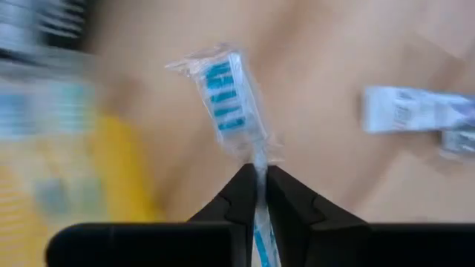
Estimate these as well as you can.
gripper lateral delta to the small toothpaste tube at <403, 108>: Right 4.3 in
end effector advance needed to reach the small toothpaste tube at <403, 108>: 2.9 in
